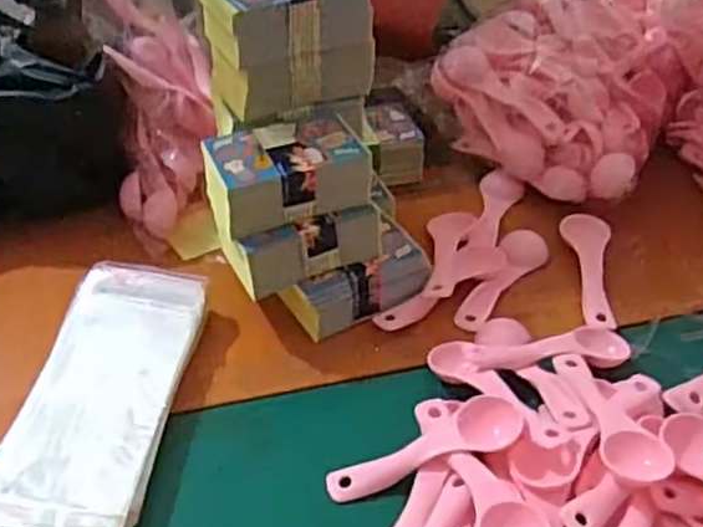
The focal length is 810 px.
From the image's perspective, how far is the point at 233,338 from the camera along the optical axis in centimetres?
53.0

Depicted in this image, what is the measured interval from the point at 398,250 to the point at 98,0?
285 mm

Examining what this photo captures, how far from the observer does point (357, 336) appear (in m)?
0.538

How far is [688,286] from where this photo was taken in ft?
1.969

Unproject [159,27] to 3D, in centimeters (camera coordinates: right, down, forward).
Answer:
(-14.3, -17.5, 60.9)

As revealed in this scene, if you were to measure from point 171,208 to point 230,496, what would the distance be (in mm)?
243

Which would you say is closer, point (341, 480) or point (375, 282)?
point (341, 480)

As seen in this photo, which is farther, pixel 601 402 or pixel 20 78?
pixel 20 78

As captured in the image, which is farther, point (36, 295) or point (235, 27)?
point (36, 295)

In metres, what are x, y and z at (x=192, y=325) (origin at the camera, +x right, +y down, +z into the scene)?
(-0.099, 0.038, 0.501)

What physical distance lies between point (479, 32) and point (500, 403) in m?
0.349

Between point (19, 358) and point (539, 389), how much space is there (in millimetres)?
327

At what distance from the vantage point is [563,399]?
470 mm

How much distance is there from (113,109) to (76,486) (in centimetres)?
29.2

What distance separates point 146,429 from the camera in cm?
44.5

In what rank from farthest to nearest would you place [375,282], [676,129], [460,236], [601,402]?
[676,129] > [460,236] > [375,282] > [601,402]

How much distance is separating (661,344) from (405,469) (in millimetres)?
212

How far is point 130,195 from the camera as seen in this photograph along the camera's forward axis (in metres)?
0.605

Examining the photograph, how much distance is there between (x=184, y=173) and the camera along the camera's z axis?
1.961 ft

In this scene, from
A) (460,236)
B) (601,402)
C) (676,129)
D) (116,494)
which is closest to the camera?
(116,494)

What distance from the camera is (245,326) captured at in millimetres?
541

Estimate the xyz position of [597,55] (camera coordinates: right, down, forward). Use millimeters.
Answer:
(200, -169, 672)

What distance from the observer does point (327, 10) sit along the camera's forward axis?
1.661ft
